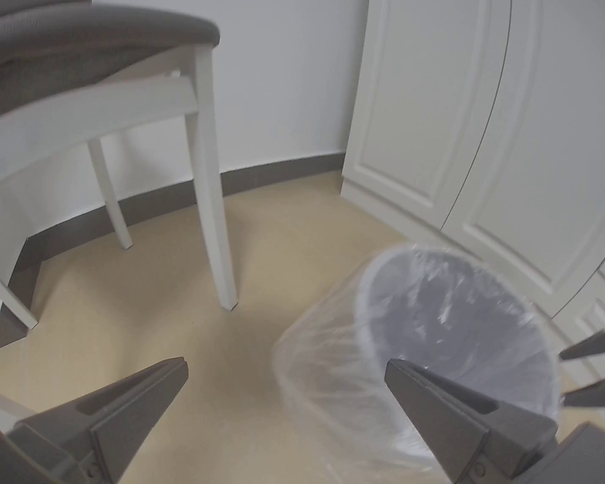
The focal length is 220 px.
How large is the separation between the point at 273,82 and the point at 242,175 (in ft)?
1.107

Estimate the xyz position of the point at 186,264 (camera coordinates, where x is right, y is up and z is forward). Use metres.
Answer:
(-0.277, -0.052, 0.479)

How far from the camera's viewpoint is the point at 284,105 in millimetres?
707

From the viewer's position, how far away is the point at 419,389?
0.205 ft

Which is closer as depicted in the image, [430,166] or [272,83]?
[430,166]

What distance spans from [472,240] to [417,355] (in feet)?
1.387

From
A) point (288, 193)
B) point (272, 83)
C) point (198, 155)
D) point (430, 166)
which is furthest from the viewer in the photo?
point (288, 193)

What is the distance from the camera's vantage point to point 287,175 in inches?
35.10

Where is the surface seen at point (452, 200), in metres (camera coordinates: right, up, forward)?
(0.401, 0.113, 0.521)

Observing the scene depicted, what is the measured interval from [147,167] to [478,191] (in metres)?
0.892

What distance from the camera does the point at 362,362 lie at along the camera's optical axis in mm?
126

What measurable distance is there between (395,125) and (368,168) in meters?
0.169

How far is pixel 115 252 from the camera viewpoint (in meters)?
0.473

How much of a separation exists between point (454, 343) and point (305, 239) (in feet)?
1.448

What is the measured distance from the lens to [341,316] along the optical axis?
0.166 m

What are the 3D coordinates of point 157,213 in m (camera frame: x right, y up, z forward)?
(-0.465, 0.097, 0.614)

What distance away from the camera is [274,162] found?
2.688ft

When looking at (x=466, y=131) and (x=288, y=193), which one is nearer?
(x=466, y=131)

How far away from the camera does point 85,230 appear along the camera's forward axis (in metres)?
0.465

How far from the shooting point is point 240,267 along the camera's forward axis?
49.6 centimetres

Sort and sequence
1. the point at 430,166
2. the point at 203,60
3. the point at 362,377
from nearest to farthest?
1. the point at 362,377
2. the point at 203,60
3. the point at 430,166

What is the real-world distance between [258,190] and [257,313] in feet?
1.774

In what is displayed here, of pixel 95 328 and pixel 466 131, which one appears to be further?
pixel 466 131
